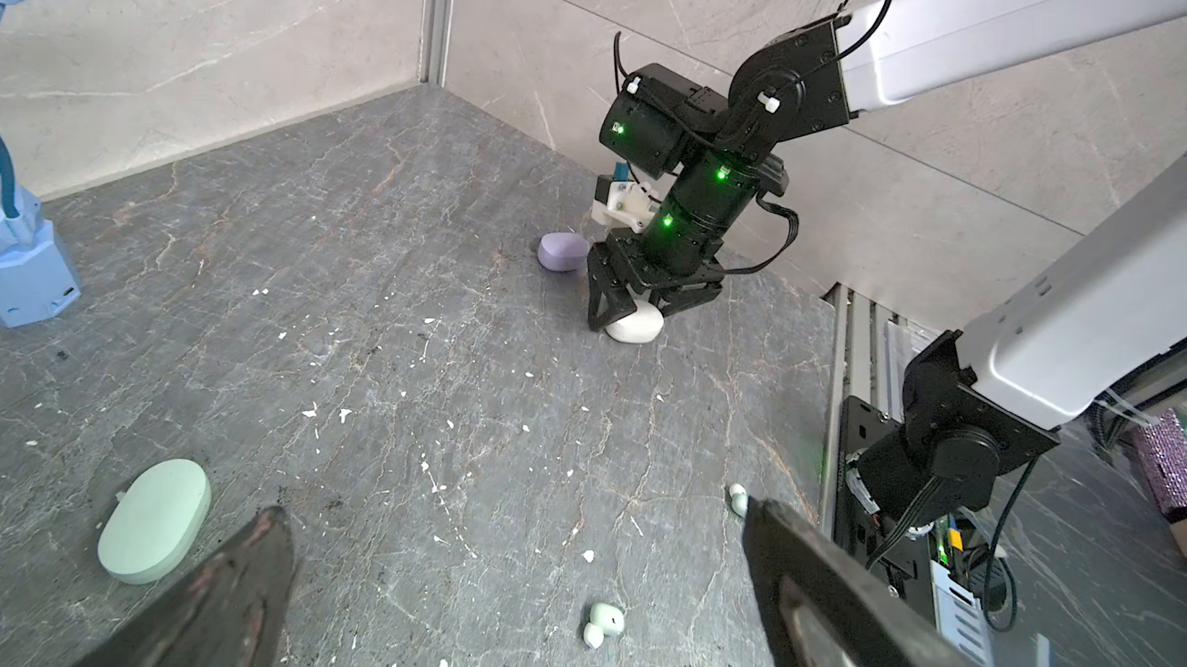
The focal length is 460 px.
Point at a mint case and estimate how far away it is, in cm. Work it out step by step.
Location: (153, 530)
Opposite edges: (118, 503), (195, 538)
Size in pixels = sqrt((195 - 118)^2 + (538 - 503)^2) = 85 px
Real size ≈ 4.6 cm
Depth = focal length * real size / size in pixels = 460 * 4.6 / 85 = 24.9 cm
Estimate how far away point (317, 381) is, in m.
0.368
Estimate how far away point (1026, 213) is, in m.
0.518
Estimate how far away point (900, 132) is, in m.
0.543
